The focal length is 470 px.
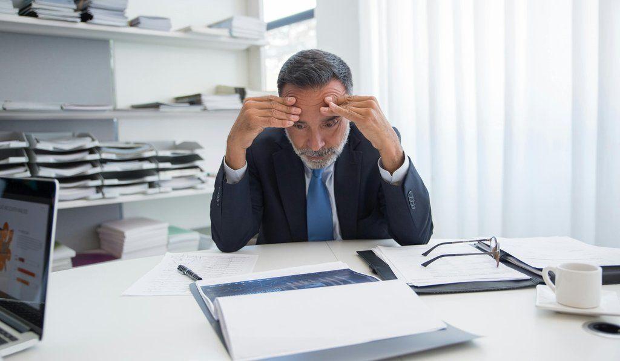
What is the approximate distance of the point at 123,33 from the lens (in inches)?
94.1

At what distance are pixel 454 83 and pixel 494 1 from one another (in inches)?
15.6

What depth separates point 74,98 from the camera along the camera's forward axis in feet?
8.16

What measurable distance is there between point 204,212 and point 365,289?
7.60ft

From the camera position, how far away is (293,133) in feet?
5.29

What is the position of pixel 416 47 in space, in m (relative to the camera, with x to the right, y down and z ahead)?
(0.55, -0.68, 2.40)

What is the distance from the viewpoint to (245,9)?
124 inches

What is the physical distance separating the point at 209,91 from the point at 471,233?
179cm

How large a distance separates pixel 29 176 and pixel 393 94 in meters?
1.84

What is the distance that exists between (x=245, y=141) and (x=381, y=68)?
141 cm

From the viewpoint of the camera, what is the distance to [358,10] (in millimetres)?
2785

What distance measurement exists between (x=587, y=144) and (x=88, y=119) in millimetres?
2379

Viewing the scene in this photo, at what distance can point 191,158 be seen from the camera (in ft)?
8.59

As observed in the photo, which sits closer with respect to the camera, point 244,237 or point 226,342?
point 226,342

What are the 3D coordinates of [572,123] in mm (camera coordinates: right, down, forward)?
(1015, -220, 1811)

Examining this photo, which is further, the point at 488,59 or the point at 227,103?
the point at 227,103

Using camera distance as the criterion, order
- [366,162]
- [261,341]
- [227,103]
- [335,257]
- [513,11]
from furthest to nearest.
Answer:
[227,103] > [513,11] > [366,162] > [335,257] > [261,341]

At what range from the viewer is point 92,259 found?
242 cm

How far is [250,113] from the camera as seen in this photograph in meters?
1.50

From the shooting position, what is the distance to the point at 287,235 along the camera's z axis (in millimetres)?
1661

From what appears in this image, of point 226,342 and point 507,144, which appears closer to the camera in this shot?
point 226,342

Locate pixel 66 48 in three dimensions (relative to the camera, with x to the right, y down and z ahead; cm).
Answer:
(-127, -69, 245)

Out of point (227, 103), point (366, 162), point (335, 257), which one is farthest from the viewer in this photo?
point (227, 103)
